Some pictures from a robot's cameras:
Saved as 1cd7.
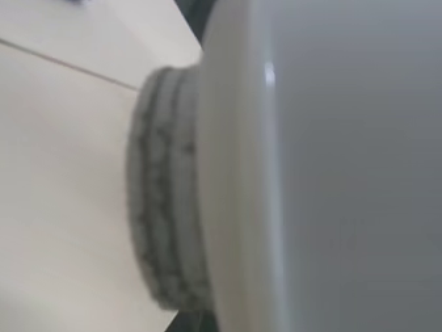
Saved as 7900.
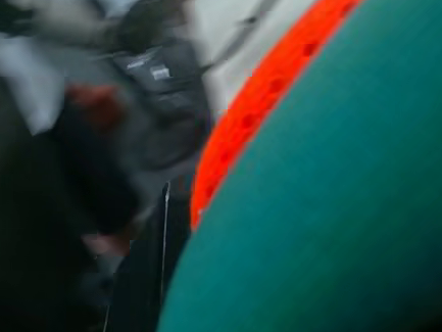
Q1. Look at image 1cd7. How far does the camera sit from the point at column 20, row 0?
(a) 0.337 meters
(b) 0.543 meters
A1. a

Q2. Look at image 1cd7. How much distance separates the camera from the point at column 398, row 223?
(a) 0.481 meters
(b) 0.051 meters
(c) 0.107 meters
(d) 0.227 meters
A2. b

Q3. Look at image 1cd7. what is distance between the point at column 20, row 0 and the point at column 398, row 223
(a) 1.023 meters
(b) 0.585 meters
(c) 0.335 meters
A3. c

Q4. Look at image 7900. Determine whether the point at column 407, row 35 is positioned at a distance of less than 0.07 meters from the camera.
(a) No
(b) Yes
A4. b

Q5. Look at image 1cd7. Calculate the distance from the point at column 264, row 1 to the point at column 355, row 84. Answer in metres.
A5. 0.014 meters

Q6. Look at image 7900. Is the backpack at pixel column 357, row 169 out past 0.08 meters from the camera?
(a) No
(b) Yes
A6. a

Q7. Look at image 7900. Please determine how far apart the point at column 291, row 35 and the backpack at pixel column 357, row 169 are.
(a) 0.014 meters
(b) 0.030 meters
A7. b

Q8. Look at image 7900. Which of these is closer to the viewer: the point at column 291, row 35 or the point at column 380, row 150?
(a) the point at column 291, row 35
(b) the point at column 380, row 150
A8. b

